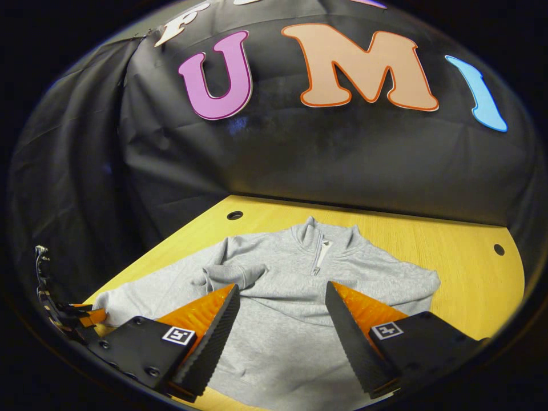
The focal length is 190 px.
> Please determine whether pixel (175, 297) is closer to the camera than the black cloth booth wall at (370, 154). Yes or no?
yes
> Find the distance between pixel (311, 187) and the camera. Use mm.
About 536 mm from the camera.
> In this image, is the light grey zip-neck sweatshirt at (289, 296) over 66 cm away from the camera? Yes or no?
no
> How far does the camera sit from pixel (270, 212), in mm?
Close to 593 mm.
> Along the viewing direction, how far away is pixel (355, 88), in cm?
The depth is 32.5 cm.
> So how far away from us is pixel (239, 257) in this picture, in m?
About 0.406 m.
